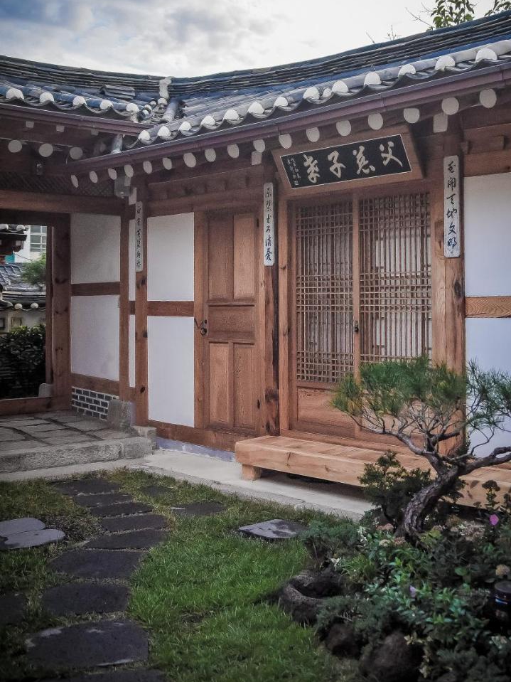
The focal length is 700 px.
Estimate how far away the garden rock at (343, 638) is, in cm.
336.9
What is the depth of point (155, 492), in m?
6.637
